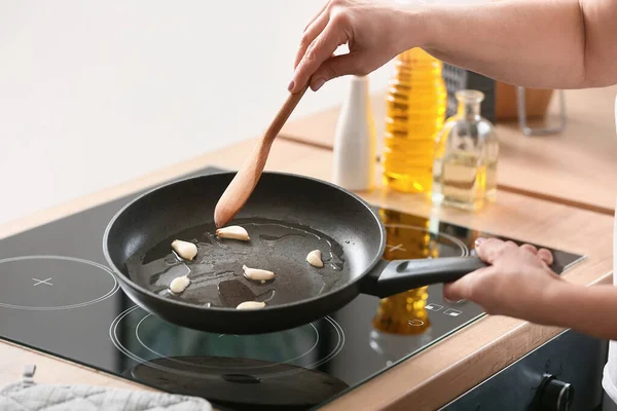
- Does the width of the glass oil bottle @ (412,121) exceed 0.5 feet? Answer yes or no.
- no
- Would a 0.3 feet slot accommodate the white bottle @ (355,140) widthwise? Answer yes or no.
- yes
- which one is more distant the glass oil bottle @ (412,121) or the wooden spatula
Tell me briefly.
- The glass oil bottle is farther.
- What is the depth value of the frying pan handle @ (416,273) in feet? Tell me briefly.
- Close to 4.2 feet.
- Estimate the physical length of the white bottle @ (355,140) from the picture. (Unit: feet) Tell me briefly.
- Best guess, 0.5 feet.
